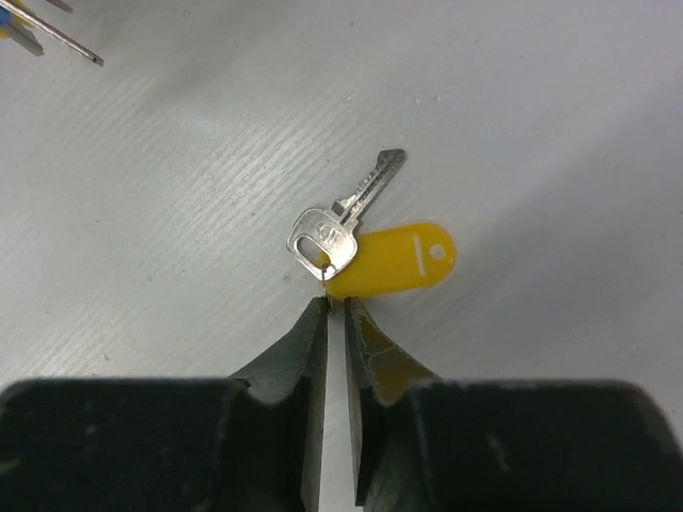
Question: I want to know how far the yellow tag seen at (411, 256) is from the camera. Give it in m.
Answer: roughly 0.147 m

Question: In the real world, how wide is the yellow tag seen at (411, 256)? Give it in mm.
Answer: roughly 22 mm

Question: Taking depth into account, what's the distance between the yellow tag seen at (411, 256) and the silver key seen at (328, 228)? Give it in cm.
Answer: roughly 3.1 cm

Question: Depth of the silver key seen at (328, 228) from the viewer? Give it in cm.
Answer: roughly 15.0 cm

